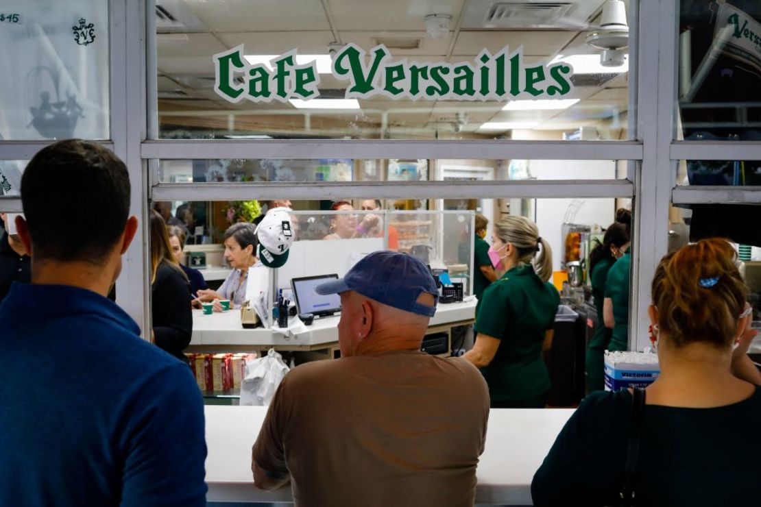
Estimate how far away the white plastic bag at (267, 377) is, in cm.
318.8
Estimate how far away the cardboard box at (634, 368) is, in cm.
178.6
